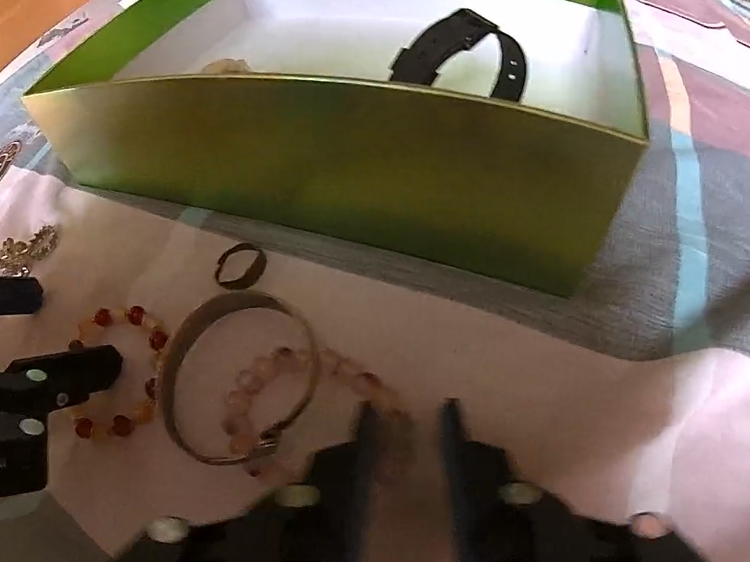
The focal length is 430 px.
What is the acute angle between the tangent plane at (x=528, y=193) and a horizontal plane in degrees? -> 90 degrees
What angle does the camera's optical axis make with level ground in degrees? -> 57 degrees
